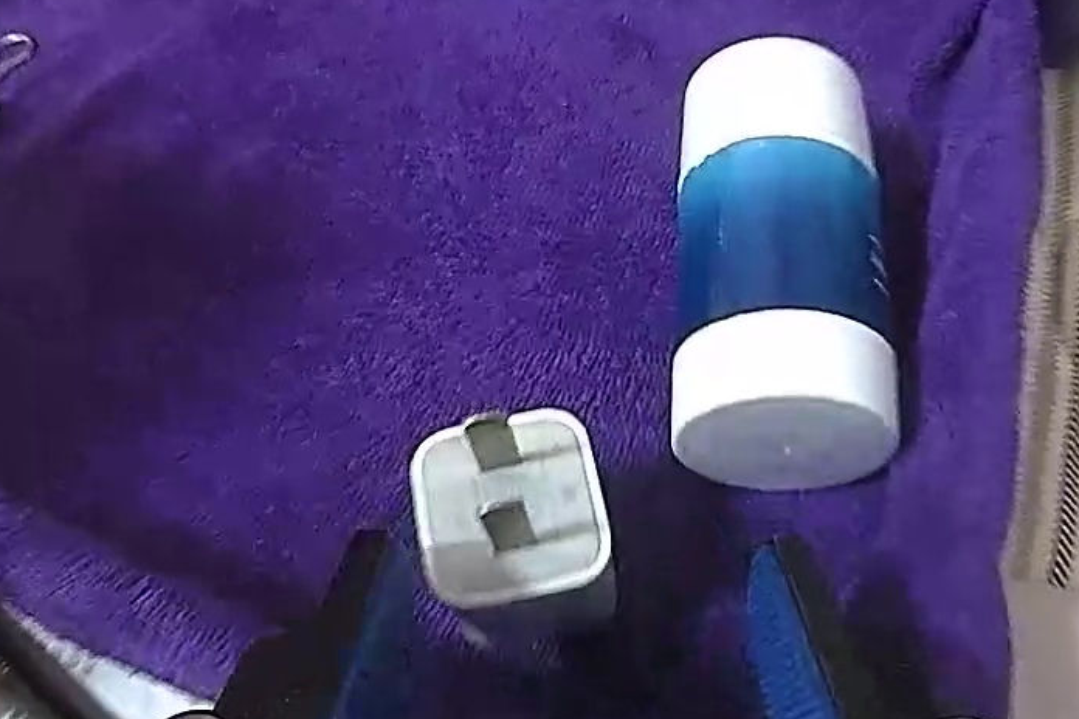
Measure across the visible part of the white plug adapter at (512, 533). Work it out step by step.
Physical size ≈ 3.5 cm
Endpoints: (493, 418), (531, 645)
Size in pixels = √((531 - 493)² + (645 - 418)²) = 230 px
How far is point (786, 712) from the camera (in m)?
0.098
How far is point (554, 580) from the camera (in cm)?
12.6
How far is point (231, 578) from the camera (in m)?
0.157
